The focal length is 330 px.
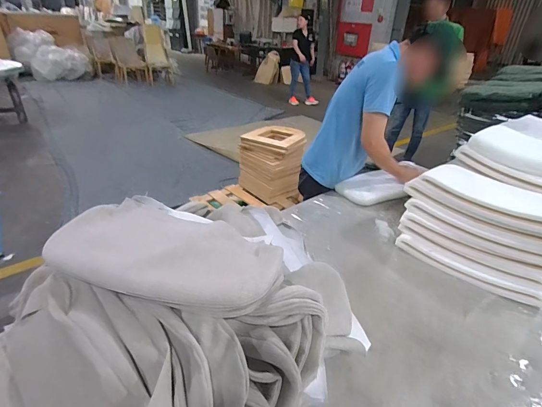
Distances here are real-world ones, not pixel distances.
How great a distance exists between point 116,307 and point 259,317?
0.770ft

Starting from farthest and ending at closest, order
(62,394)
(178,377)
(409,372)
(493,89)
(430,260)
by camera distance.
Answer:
(493,89) > (430,260) > (409,372) > (62,394) > (178,377)

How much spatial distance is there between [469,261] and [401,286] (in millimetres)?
247

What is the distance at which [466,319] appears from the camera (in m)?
0.927

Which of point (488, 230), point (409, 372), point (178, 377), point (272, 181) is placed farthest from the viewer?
point (272, 181)

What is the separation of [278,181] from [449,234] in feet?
5.832

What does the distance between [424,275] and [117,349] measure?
966 millimetres

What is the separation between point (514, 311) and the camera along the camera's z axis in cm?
95.7

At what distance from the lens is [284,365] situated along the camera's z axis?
19.25 inches

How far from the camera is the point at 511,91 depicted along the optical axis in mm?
1959

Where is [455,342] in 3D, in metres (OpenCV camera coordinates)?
(0.483, 0.362, 0.862)

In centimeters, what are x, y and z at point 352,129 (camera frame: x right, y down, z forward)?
(35.5, -32.0, 143.3)

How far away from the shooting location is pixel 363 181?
157.2 cm

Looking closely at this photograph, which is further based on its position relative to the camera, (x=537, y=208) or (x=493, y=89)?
(x=493, y=89)

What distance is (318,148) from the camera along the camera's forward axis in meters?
1.548

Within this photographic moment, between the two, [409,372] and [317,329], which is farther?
[409,372]

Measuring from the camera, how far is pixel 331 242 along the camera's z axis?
128.9cm

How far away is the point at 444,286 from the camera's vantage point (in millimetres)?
1041

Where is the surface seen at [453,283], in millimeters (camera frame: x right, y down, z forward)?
(594, 260, 1072)

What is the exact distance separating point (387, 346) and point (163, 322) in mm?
593

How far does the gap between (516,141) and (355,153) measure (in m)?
0.590

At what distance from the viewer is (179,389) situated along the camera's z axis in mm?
479

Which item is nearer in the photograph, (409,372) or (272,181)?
(409,372)
